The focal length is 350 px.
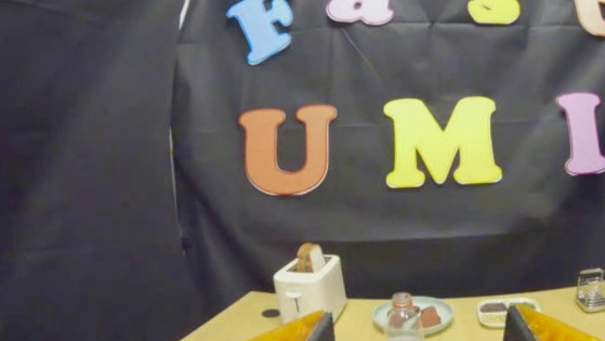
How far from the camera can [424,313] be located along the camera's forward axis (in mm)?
751

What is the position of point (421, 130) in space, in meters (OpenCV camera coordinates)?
(0.341, -0.137, 0.984)

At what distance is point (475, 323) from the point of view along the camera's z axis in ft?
2.148

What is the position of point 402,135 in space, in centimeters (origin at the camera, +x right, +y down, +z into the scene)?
(28.6, -11.8, 100.0)

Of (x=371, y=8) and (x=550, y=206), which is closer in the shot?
(x=550, y=206)

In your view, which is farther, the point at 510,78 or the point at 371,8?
the point at 371,8

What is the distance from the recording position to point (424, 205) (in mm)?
953

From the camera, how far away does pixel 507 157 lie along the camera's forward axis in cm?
89.3

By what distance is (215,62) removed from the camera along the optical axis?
1212mm

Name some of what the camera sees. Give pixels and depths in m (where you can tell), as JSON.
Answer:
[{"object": "small dark disc", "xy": [271, 314], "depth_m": 0.880}, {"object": "plate", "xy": [446, 320], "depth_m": 0.670}, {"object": "glass holder", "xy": [594, 292]}, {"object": "white toaster", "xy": [310, 286], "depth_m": 0.751}, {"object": "small dish", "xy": [502, 311]}]

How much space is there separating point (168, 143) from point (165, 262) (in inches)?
17.59

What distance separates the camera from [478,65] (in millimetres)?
948

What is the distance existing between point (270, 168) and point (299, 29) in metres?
0.539

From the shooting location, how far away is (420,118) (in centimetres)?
98.9

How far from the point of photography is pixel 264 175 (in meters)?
1.121

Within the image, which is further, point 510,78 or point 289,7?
point 289,7

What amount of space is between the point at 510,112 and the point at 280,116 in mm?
710

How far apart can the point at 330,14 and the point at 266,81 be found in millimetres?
334
